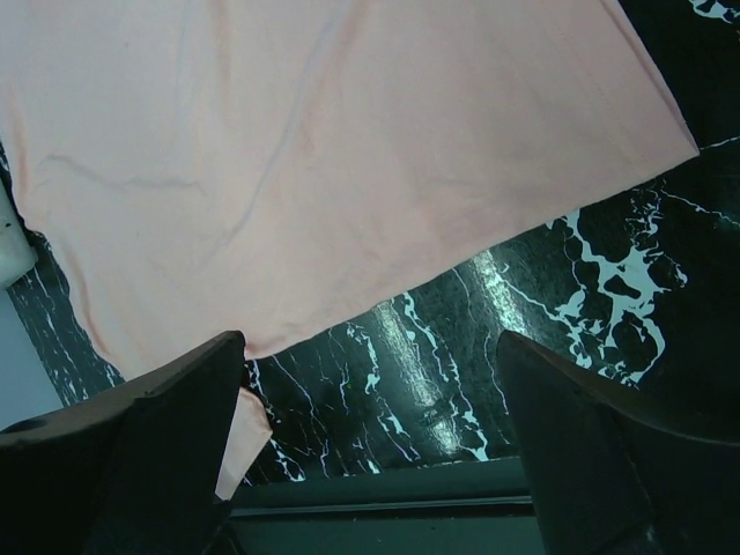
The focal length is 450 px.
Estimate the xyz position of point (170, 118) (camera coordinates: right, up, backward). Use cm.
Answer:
(-18.1, 14.5, -39.8)

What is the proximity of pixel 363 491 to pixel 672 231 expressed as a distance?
0.317 m

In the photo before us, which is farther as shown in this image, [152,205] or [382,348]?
[152,205]

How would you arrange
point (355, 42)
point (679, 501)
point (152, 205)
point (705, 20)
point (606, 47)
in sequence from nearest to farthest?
point (679, 501) < point (705, 20) < point (606, 47) < point (355, 42) < point (152, 205)

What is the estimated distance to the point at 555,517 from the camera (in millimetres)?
104

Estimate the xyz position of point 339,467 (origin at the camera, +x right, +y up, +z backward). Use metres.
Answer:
(-0.032, -0.166, -0.405)

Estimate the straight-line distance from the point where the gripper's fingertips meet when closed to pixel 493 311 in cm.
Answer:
15.2

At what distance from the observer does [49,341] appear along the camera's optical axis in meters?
0.707

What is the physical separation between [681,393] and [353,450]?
251mm

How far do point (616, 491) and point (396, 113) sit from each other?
9.73 inches

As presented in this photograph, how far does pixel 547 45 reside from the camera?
0.224 m

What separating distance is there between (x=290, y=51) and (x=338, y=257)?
0.478ft

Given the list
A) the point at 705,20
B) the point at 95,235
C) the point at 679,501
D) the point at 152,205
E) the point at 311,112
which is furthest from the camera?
the point at 95,235

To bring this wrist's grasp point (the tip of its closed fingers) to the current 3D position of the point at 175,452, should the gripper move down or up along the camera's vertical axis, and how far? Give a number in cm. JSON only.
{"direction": "down", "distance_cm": 1.8}

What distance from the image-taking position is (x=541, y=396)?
0.113m

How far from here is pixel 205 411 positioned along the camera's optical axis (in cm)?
11.6

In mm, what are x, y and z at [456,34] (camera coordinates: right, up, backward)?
(45, 136, -247)

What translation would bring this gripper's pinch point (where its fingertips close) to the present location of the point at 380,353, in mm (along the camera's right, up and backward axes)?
(6, -34, -192)

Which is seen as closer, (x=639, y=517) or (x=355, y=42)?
(x=639, y=517)

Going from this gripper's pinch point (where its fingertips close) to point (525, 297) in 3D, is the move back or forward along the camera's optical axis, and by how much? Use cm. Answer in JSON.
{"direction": "forward", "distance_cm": 11.9}

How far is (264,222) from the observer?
36.8 cm

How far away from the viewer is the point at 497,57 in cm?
23.8

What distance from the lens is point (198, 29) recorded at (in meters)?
0.350

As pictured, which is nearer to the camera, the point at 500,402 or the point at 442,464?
the point at 500,402

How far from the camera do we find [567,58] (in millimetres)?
221

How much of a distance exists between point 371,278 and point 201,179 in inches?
7.40

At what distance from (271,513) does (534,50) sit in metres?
0.497
